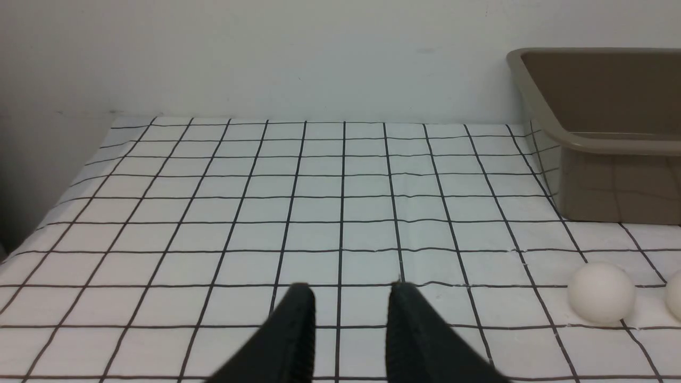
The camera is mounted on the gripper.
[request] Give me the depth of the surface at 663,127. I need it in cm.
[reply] 54.5
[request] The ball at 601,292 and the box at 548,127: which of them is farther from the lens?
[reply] box
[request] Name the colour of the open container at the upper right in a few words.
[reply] Greyish brown
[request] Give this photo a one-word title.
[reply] Grid
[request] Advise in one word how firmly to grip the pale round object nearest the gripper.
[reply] Gently
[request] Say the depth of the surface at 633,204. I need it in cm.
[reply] 41.8
